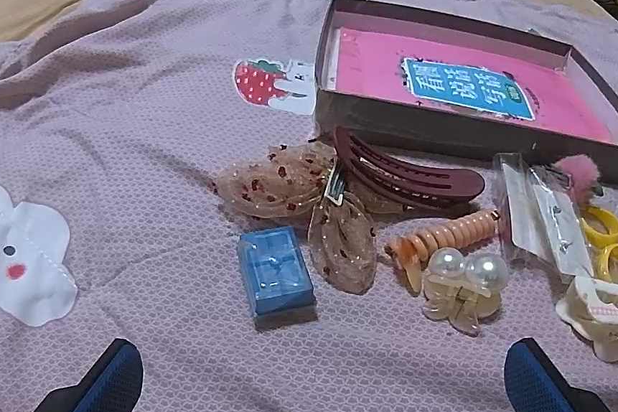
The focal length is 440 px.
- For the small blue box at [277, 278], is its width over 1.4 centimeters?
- Yes.
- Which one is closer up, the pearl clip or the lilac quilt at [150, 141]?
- The pearl clip.
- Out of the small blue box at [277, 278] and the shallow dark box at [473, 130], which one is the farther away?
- The shallow dark box.
